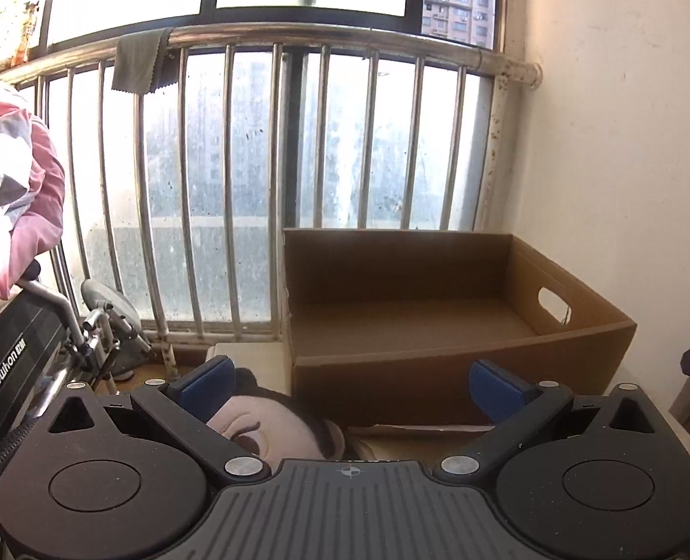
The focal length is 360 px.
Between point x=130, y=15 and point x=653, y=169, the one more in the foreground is point x=653, y=169.
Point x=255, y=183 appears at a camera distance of 90.3 centimetres.
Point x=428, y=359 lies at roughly 24.2 centimetres from the camera.
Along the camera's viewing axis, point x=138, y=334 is 80.9 centimetres out.
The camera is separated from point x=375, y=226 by 98.4 centimetres.
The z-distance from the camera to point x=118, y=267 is 91.6 centimetres.
